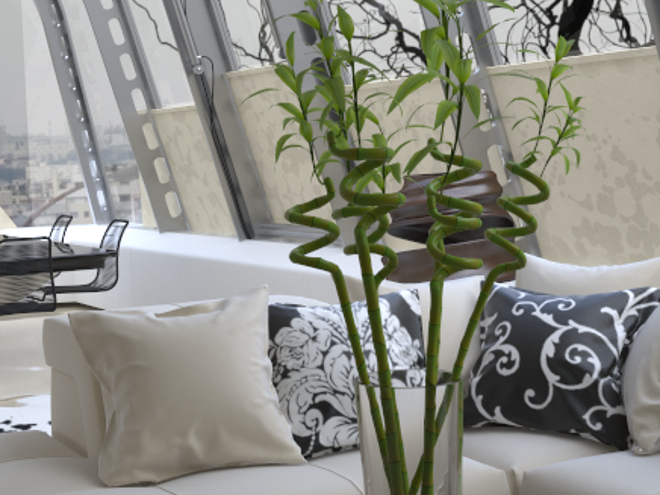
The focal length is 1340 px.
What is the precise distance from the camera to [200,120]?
942 cm

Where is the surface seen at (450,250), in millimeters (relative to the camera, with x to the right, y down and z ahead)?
(507, 11, 5740)

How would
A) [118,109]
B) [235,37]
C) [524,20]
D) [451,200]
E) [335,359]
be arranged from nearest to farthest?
[451,200]
[335,359]
[524,20]
[235,37]
[118,109]

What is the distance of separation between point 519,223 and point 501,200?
4.64 meters

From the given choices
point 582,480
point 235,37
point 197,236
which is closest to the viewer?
point 582,480

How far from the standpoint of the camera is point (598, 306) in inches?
164

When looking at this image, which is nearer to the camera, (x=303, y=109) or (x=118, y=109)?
(x=303, y=109)

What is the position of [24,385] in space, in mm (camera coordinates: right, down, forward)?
(-1863, 841, 8130)

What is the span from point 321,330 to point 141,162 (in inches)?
277

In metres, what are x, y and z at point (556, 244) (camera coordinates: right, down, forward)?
(1.13, -0.02, 6.84)

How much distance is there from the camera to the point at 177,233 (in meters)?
10.7

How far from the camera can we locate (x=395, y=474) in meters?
2.43

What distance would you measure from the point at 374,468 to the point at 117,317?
162 centimetres

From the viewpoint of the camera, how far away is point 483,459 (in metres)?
3.95

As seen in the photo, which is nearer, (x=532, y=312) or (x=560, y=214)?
(x=532, y=312)

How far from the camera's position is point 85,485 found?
369 centimetres

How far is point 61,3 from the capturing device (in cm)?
1189

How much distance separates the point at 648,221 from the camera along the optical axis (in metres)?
6.18

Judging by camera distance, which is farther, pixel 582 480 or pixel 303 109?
pixel 582 480

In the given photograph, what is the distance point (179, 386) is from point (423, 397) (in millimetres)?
1461

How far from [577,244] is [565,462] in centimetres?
305

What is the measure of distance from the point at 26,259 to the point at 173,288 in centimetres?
226

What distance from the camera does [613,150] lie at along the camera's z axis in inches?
244
